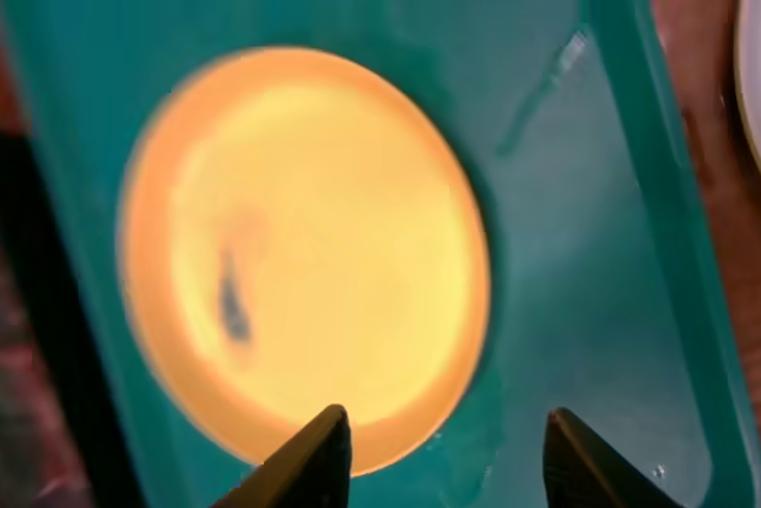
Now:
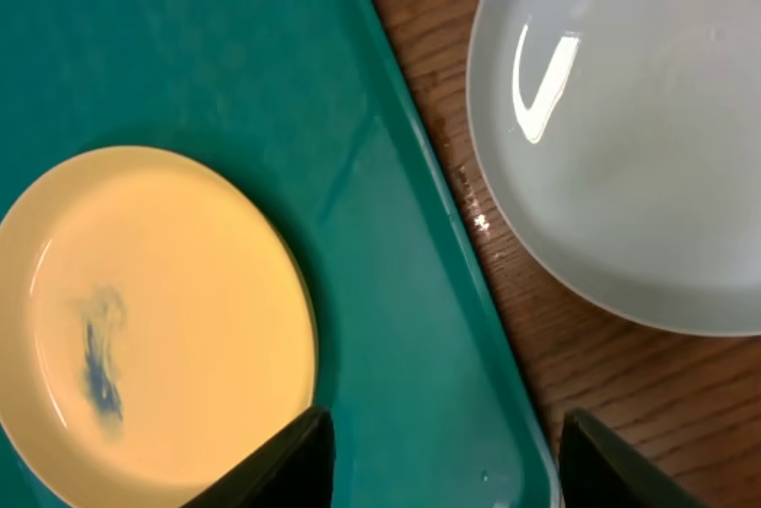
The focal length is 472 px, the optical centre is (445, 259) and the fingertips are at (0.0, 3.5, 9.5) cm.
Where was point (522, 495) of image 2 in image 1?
[709, 493]
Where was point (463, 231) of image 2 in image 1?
[695, 193]
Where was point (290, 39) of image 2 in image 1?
out of view
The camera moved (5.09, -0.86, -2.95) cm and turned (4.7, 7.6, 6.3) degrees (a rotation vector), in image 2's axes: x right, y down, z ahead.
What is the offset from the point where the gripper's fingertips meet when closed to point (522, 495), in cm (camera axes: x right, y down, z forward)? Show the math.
In image 1: (709, 493)
Lens distortion: small
With the camera's turn undone = (709, 493) rotated by (-4.7, -7.6, -6.3) degrees = (666, 499)
Parallax in x = 666 − 522 = 144 px
Pixels from centre = 666 − 445 = 221 px
Depth = (focal length × move right − pixels from centre × move ahead) ÷ parallax = (472 × 5.09 − 221 × (-2.95)) ÷ 144 = (2402.48 − (-651.95)) ÷ 144 = 3054.43 ÷ 144 = 21.2 cm
Right of the camera = (x − centre x) × depth ÷ focal length = (522 − 445) × 21.2 ÷ 472 = 3.5 cm
Down from the camera = (y − centre y) × depth ÷ focal length = (495 − 259) × 21.2 ÷ 472 = 10.6 cm
From the fingertips = (right, down, depth) − fingertips = (3.5, 10.6, 21.2) − (0.0, 3.5, 9.5) = (3.5, 7.1, 11.7) cm
Between the fingers? no
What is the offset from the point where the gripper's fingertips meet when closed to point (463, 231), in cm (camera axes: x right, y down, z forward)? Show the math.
In image 1: (695, 193)
Lens distortion: small
With the camera's turn undone = (695, 193) rotated by (-4.7, -7.6, -6.3) degrees = (612, 213)
Parallax in x = 612 − 463 = 149 px
Pixels from centre = 612 − 445 = 167 px
Depth = (focal length × move right − pixels from centre × move ahead) ÷ parallax = (472 × 5.09 − 167 × (-2.95)) ÷ 149 = (2402.48 − (-492.65)) ÷ 149 = 2895.13 ÷ 149 = 19.4 cm
Right of the camera = (x − centre x) × depth ÷ focal length = (463 − 445) × 19.4 ÷ 472 = 0.7 cm
Down from the camera = (y − centre y) × depth ÷ focal length = (231 − 259) × 19.4 ÷ 472 = -1.2 cm
From the fingertips = (right, down, depth) − fingertips = (0.7, -1.2, 19.4) − (0.0, 3.5, 9.5) = (0.7, -4.7, 9.9) cm
Between the fingers? no
